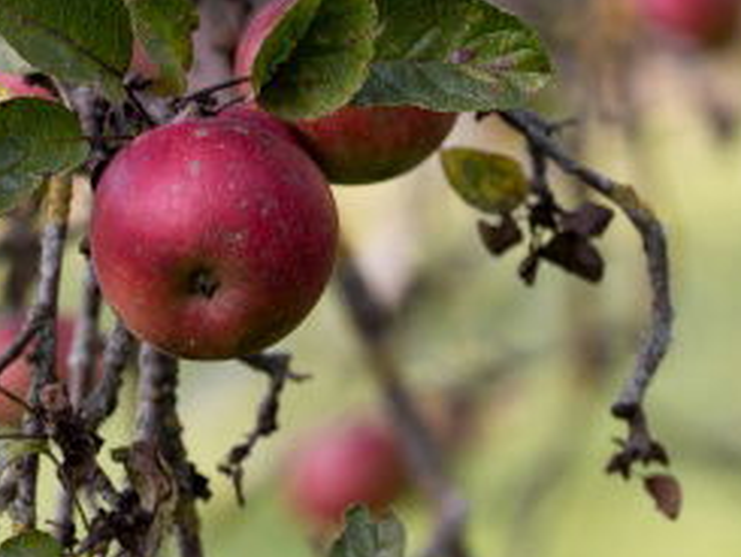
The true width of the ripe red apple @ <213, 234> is 69 mm.
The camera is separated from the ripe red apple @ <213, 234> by 1198 mm.
